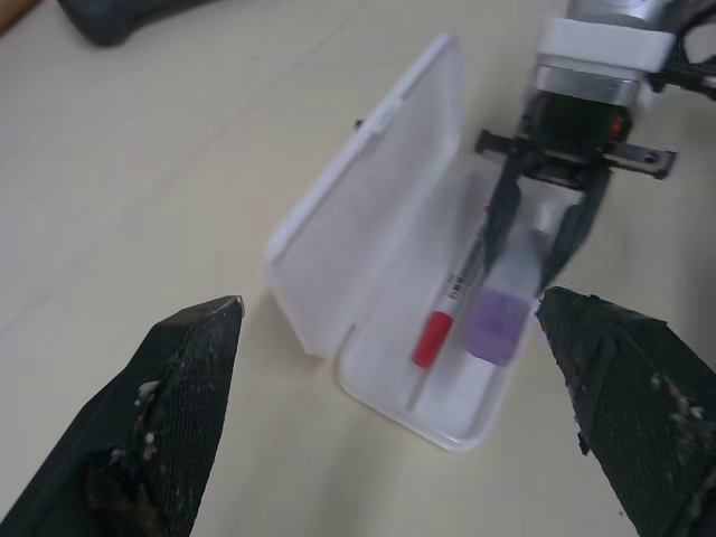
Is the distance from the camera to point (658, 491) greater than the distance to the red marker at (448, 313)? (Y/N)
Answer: N
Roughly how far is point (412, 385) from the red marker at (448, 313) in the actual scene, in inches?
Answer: 1.8
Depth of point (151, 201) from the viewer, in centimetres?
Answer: 30.3
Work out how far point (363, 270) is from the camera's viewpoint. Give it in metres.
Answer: 0.255
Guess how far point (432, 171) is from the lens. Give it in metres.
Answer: 0.309
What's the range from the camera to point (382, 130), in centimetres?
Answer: 20.5
